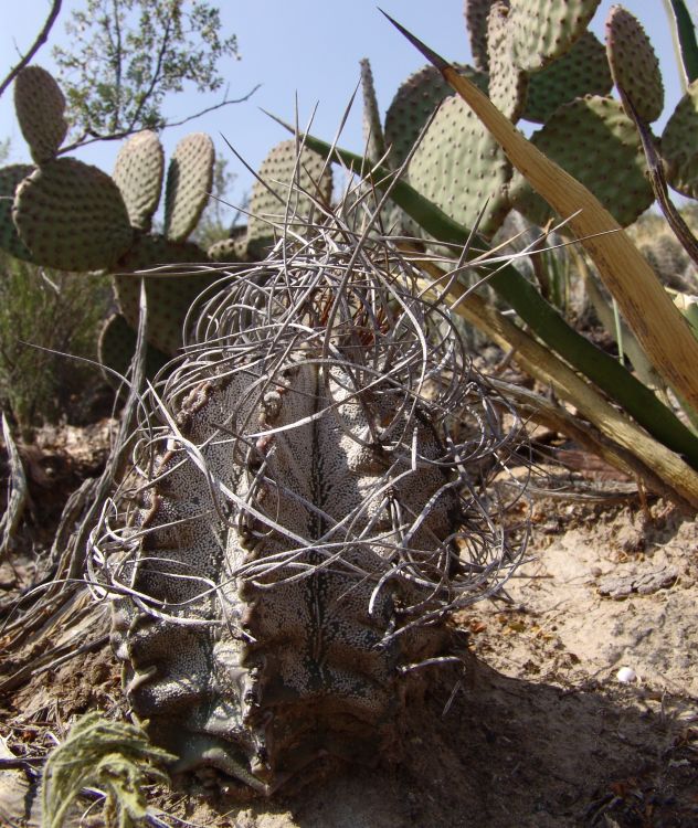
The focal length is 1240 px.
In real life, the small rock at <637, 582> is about 4.5 cm long.
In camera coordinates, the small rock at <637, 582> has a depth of 69.9 cm.
